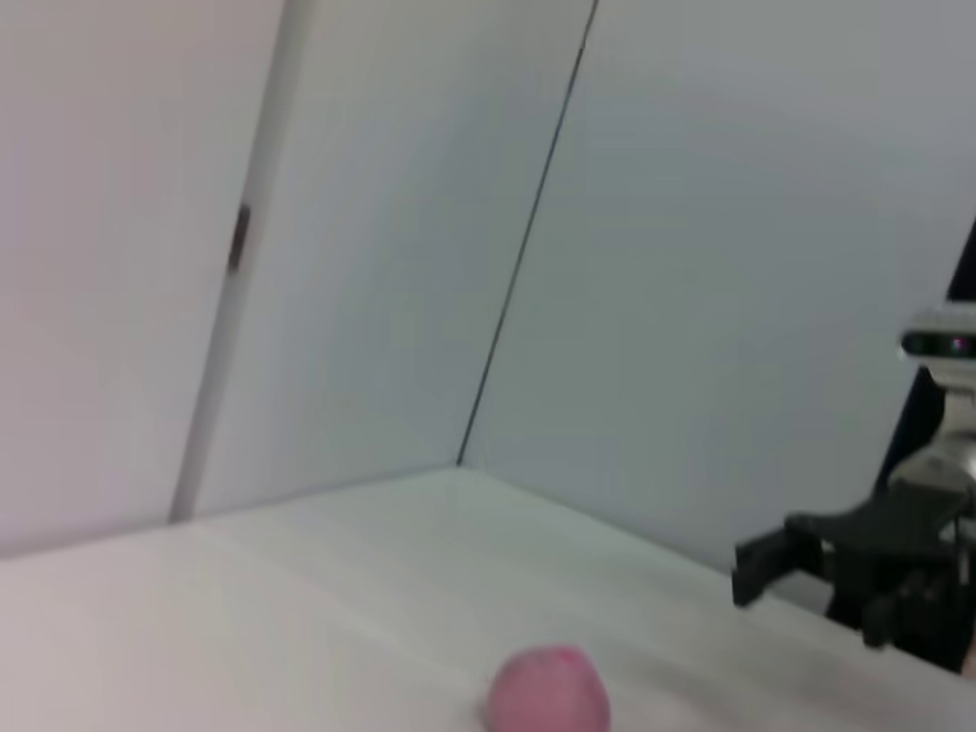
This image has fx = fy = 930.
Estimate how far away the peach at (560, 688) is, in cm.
48.1
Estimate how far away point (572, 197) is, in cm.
92.7
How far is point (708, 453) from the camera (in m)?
0.881
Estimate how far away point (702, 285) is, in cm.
87.6
